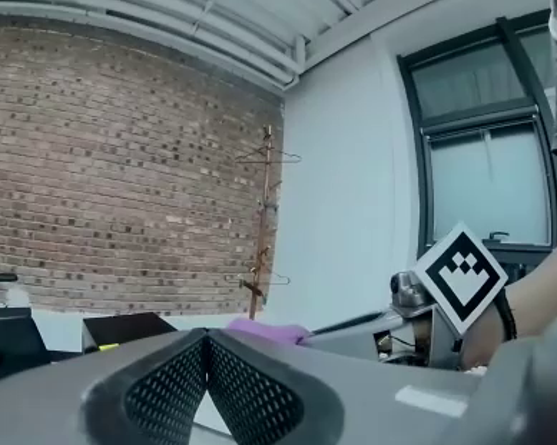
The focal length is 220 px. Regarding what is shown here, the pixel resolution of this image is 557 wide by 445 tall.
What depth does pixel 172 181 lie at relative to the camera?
137.7 centimetres

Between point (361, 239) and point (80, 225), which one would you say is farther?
point (361, 239)

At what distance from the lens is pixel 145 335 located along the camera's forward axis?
30.21 inches

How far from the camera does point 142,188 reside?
1.226 m

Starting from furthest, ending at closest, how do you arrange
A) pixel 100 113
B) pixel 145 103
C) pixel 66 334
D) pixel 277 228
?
1. pixel 277 228
2. pixel 145 103
3. pixel 100 113
4. pixel 66 334

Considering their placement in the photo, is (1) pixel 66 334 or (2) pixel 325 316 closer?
(1) pixel 66 334

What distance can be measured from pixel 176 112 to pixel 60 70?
911 millimetres

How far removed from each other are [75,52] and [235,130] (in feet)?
4.665

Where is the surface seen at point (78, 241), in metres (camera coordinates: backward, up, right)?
(-0.928, -0.115, -1.186)

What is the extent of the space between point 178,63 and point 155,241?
4.788 feet

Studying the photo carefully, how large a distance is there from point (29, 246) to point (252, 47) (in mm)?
2189

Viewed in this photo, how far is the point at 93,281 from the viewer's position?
989 millimetres

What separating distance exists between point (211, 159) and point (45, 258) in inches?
54.16

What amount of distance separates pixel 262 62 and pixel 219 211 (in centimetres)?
132.7

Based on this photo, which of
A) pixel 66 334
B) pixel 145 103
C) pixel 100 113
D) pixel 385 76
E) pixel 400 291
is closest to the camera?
pixel 400 291

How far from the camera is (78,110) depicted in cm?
89.8

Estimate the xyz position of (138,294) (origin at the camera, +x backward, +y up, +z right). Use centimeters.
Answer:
(-119.2, -49.7, -91.1)

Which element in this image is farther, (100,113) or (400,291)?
(100,113)

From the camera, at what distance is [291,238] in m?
1.953

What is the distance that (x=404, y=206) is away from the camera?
134.0 cm

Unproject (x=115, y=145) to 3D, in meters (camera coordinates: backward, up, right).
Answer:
(-1.089, 0.529, -1.024)

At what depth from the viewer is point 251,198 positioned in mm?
1866

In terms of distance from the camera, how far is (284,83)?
1929mm
